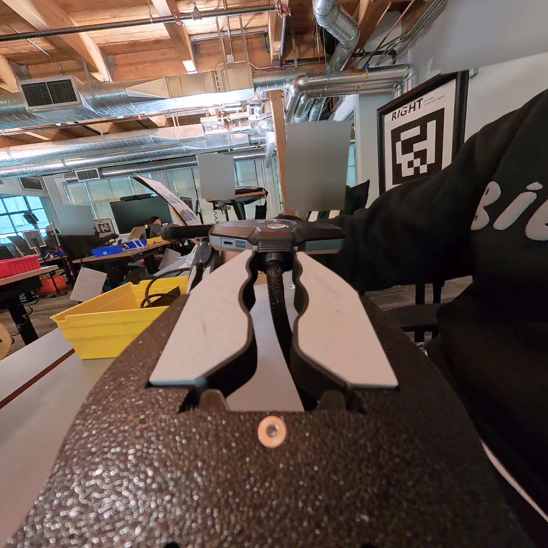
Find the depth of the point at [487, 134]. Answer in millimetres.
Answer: The camera is 294mm from the point at [487, 134].
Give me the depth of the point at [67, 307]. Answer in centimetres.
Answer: The camera is 339.6cm from the point at [67, 307].
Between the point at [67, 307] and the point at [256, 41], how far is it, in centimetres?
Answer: The distance is about 481.0cm.
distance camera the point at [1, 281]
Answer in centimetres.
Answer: 146.0cm, roughly.
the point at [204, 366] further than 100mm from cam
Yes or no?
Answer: No.
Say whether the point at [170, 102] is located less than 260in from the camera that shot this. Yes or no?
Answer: Yes.
